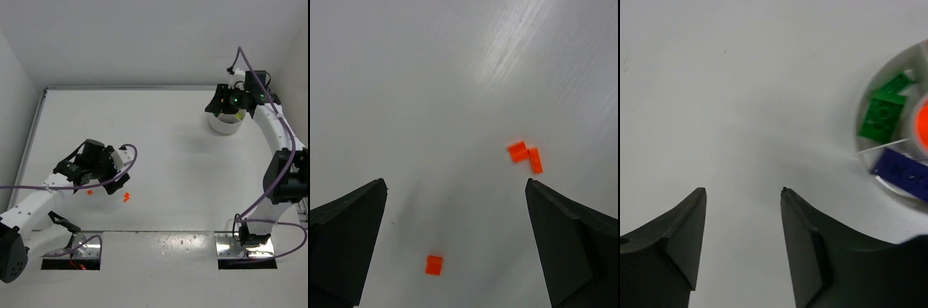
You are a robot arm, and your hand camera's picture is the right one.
How far are the gripper fingertips from the round white dish located at column 887, row 74, in millimeters?
Answer: 189 mm
